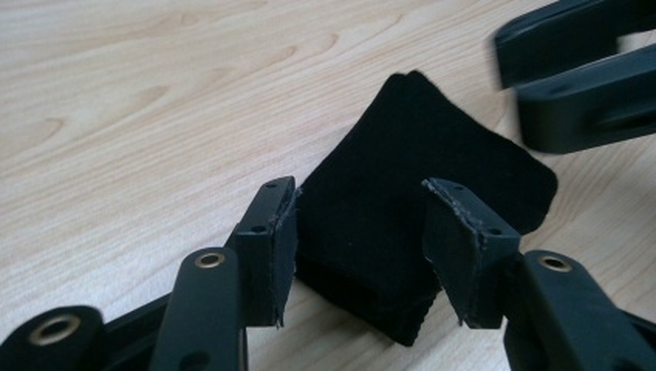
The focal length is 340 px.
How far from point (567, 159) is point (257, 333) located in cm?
18.6

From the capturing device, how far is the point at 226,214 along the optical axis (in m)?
0.144

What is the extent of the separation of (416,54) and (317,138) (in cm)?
10.8

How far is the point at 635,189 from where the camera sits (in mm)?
181

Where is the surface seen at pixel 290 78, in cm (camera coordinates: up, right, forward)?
(6.4, -2.3, 19.9)

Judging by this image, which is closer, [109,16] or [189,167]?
[189,167]

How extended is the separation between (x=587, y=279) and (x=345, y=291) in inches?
2.64

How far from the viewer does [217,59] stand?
0.659ft

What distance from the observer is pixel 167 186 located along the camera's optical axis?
0.148 m

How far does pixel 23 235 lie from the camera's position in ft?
0.420

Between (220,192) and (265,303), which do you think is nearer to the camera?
(265,303)

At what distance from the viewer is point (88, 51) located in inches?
7.54

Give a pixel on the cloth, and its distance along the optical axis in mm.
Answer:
[418,146], 117 mm

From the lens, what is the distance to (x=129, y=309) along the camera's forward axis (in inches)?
4.63

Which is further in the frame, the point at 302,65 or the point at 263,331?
the point at 302,65

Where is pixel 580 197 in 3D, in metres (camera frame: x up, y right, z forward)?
(-0.006, 0.131, 0.173)

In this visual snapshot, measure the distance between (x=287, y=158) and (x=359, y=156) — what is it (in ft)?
0.192

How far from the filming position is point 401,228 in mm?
106
